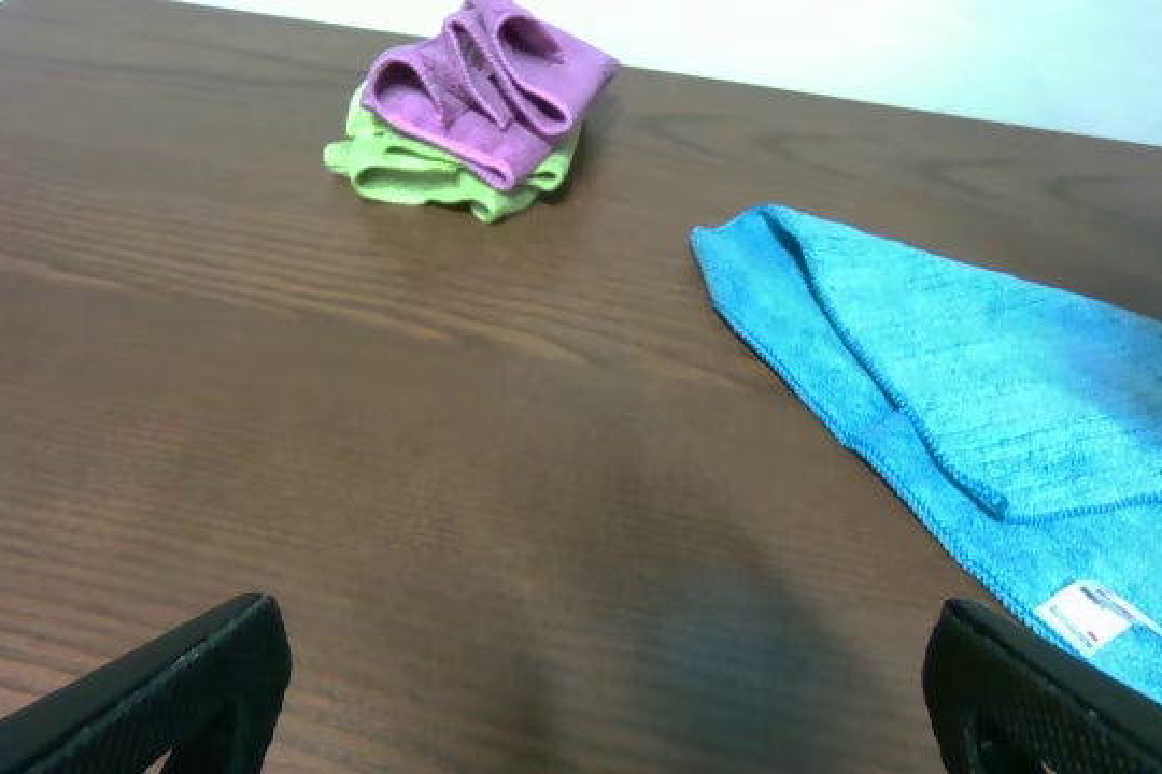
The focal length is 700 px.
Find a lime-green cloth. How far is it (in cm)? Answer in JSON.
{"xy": [403, 173], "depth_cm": 37.7}
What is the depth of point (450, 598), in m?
0.236
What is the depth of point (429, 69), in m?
0.344
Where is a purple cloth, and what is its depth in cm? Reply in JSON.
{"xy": [483, 89], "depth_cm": 36.0}
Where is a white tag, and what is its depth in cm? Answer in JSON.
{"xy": [1085, 611], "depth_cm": 25.3}
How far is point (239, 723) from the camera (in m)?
0.085
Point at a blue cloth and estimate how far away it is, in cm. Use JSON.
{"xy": [1061, 422], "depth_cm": 32.3}
